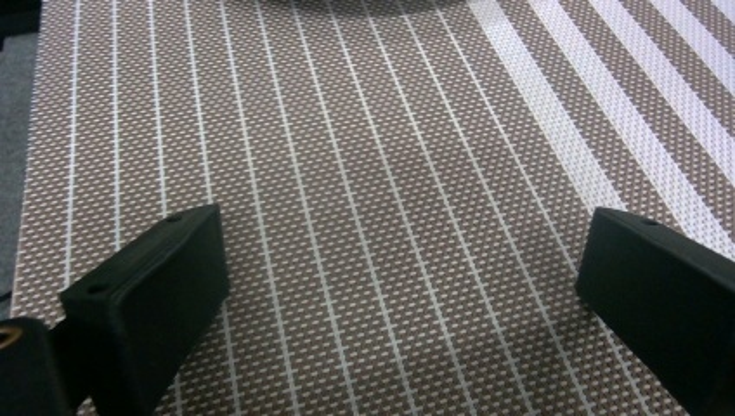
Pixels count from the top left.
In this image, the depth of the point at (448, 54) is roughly 131 millimeters.
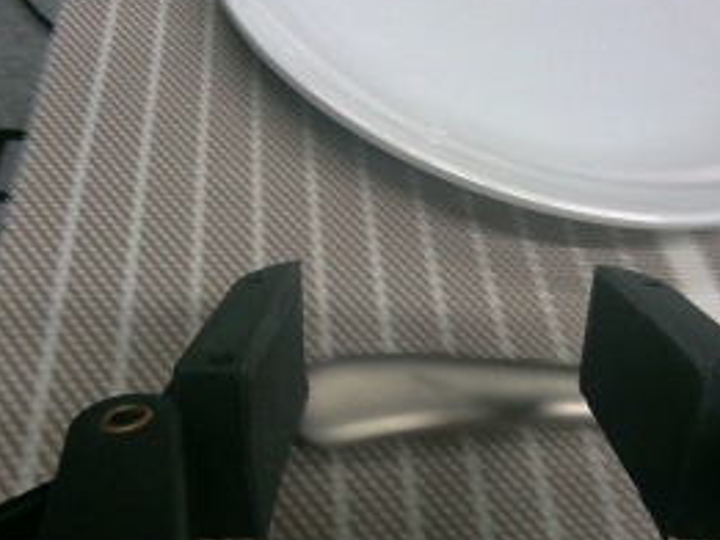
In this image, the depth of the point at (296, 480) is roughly 106 millimeters.
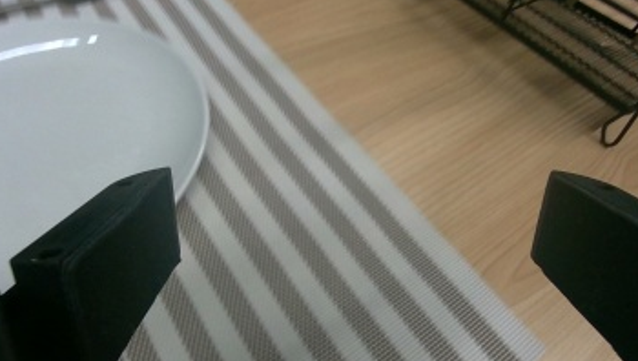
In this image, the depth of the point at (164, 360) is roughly 177 millimeters.
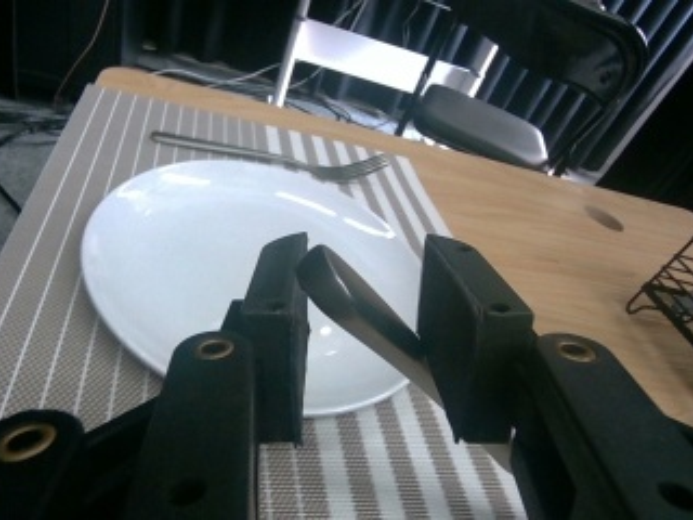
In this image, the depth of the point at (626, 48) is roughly 960 millimeters.
